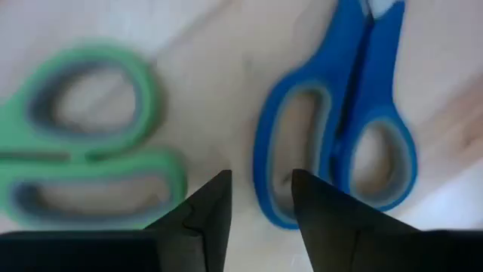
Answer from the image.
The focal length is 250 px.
The green scissors @ (32, 135) lands on which side, right or left, if the image is flipped top-to-bottom?

left

After mirroring the image horizontally, which of the two has the smaller x coordinate, the green scissors @ (32, 135) or the blue scissors @ (346, 72)?

the blue scissors

If you cropped rows off the top of the photo one at a time, which of the green scissors @ (32, 135) or the blue scissors @ (346, 72) would disappear first?

the blue scissors

